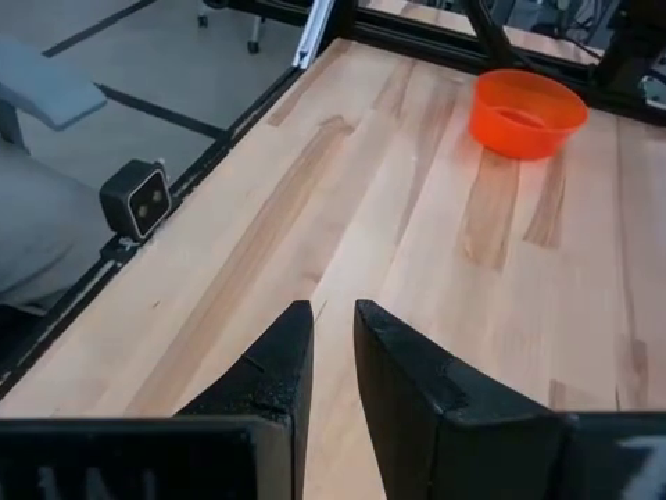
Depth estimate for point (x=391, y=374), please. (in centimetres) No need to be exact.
Close to 8 centimetres.
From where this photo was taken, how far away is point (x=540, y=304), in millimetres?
Point (x=540, y=304) sits about 367 millimetres away.
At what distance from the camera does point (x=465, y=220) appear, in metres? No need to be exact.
Its depth is about 0.42 metres.
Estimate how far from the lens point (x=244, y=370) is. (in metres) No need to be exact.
Point (x=244, y=370) sits about 0.07 metres away.
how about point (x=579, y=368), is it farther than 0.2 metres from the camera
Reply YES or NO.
YES
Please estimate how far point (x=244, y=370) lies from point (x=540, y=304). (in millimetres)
Approximately 346 millimetres.
